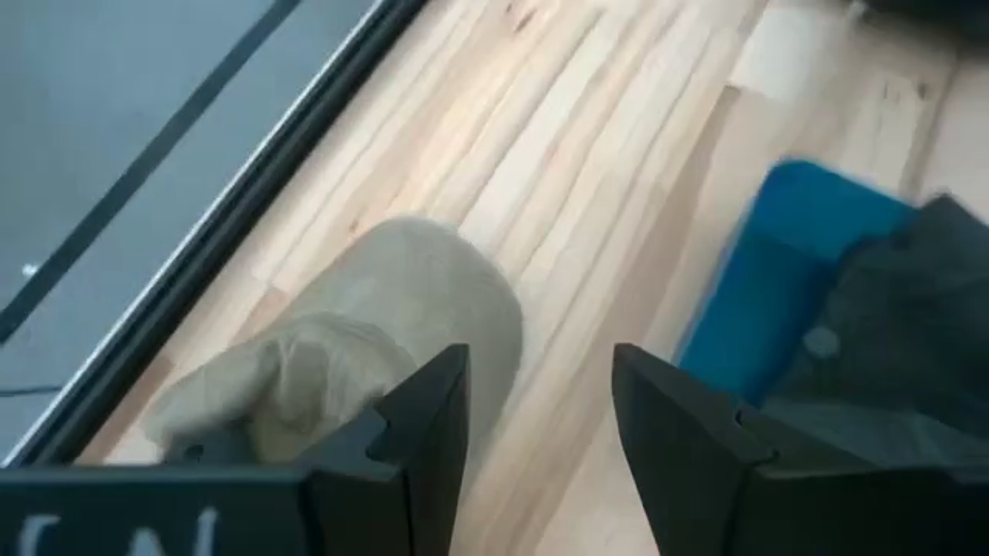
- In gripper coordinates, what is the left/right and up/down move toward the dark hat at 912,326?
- In the gripper's own frame, pointing the fingers straight at the dark hat at 912,326 calls for a shift of 19.7 cm to the right and 5.0 cm down.
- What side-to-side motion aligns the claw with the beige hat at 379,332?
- The TCP must translate sideways to align with the beige hat at 379,332, by 7.5 cm to the left.
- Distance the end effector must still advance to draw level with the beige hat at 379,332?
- The remaining forward travel before the fingers are even with the beige hat at 379,332 is 14.7 cm.
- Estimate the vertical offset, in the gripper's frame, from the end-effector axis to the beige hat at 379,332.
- In the end effector's frame, the vertical correction needed to align with the beige hat at 379,332 is 6.2 cm down.
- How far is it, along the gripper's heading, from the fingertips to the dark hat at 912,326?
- The axial distance from the jaws to the dark hat at 912,326 is 13.0 cm.
